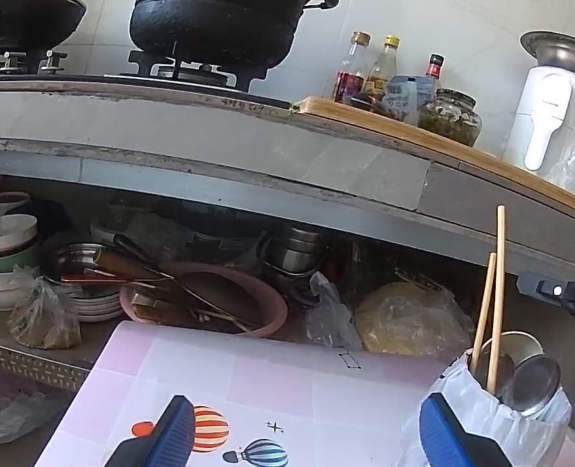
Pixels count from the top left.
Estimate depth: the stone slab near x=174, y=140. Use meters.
The range from the camera to the stone slab near x=174, y=140 is 0.380 m.

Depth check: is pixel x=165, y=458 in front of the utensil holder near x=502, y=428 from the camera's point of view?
yes

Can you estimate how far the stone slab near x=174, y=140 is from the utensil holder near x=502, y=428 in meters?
The distance from the utensil holder near x=502, y=428 to the stone slab near x=174, y=140 is 0.370 m.

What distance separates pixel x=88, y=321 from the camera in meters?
Pixel x=88, y=321 lies at roughly 0.632 m from the camera.

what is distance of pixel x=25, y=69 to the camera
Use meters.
The depth of pixel x=25, y=69 is 0.458 m.

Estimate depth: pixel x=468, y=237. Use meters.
From the lens, pixel x=468, y=237 is about 0.418 m away.

